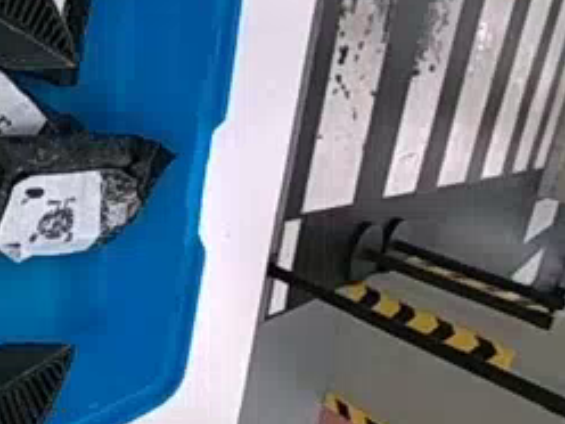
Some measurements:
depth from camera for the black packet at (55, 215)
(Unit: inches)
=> 10.1 in
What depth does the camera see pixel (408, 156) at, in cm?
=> 269.0 cm
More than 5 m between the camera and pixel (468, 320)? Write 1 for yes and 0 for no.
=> 0
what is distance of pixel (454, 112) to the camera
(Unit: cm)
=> 304.1 cm
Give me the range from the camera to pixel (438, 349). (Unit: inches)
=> 60.4 in
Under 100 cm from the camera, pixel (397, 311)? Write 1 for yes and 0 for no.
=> 0
